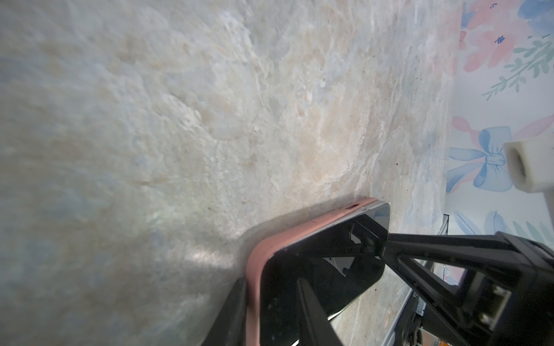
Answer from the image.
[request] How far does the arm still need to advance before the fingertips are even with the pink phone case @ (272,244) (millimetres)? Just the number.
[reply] 13
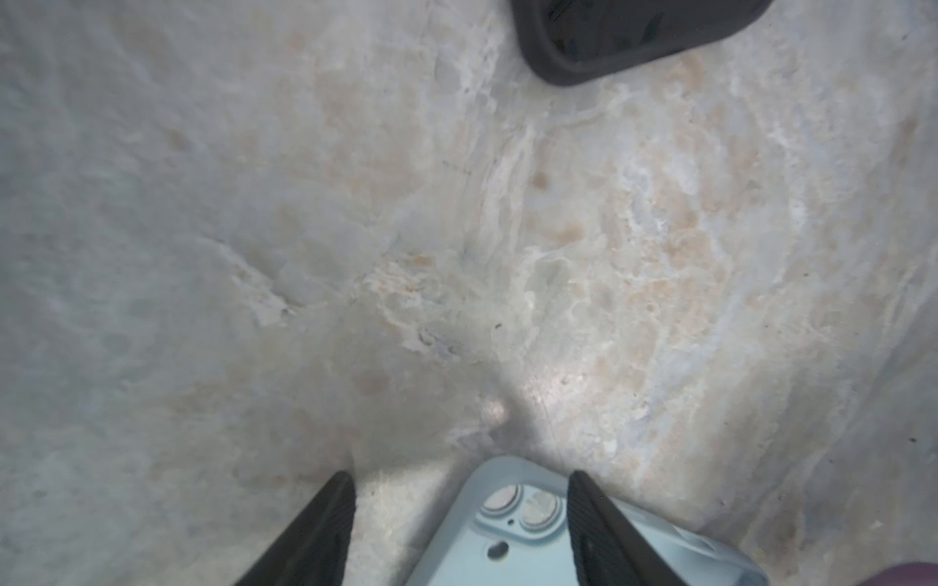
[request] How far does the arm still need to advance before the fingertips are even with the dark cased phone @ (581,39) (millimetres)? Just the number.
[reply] 37
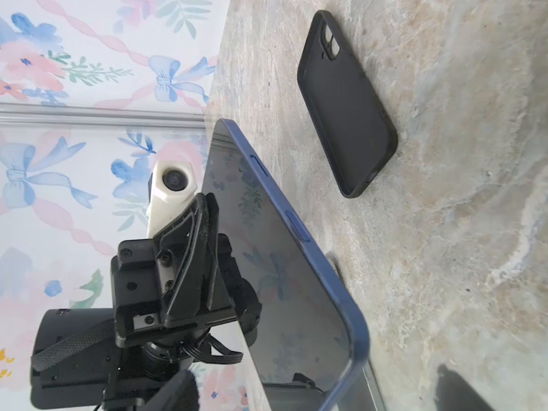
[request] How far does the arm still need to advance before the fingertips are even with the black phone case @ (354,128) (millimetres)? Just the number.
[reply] 202
